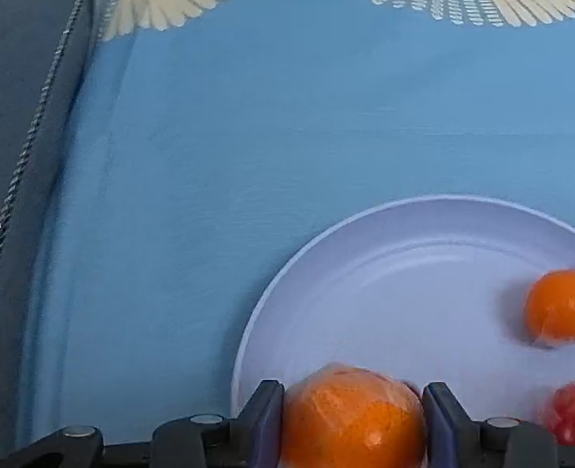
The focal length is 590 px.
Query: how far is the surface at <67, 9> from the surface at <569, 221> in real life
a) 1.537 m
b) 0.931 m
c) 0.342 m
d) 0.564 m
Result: c
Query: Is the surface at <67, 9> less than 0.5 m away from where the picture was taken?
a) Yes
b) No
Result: a
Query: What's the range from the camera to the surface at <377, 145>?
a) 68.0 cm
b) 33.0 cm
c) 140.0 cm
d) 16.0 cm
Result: b
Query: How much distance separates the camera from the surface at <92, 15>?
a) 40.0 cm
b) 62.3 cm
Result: a
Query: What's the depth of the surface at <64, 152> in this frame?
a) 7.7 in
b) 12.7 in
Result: b
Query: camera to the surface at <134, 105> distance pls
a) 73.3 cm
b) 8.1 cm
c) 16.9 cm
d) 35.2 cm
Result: d
